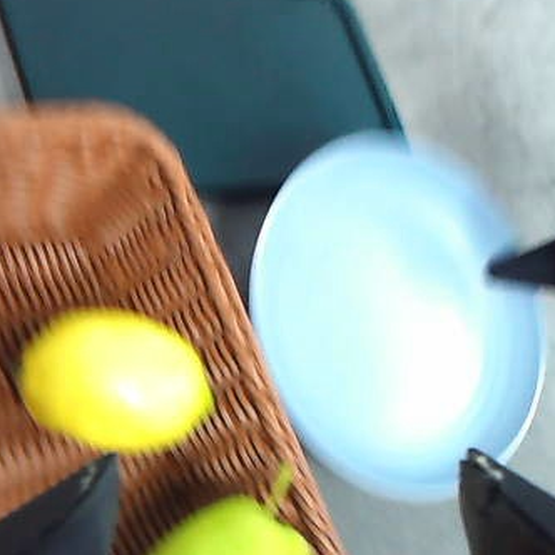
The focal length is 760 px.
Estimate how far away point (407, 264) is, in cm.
50.6
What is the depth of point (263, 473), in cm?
33.1
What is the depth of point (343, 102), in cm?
53.1
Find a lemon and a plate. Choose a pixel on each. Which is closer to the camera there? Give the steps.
Lemon: at (109, 380), depth ≈ 29.6 cm
Plate: at (403, 356), depth ≈ 48.1 cm
Compare the depths: 29.6 < 48.1
Answer: lemon
